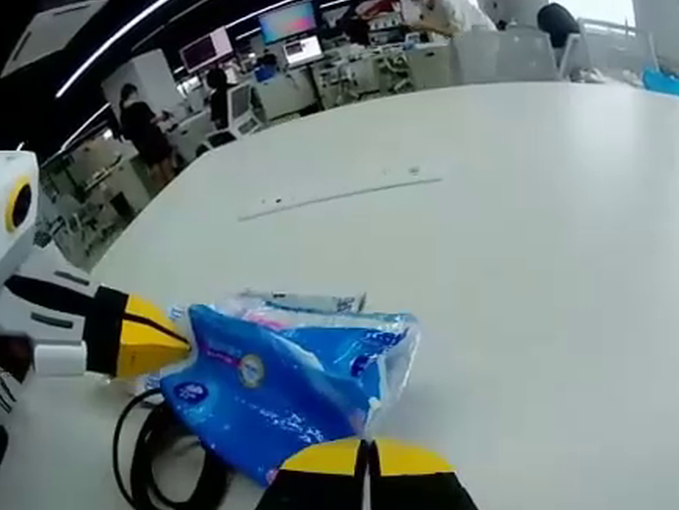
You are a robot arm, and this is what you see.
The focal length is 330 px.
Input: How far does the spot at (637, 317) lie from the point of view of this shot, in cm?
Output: Roughly 16.9 cm from the viewpoint.
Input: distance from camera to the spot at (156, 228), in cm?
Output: Somewhere near 62.2 cm.
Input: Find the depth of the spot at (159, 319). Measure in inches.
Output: The depth is 7.1 in.
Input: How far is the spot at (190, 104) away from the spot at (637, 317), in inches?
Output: Around 217.8 in, point to point.
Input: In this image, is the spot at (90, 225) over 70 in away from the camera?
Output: Yes
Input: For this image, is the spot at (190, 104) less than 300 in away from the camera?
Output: Yes
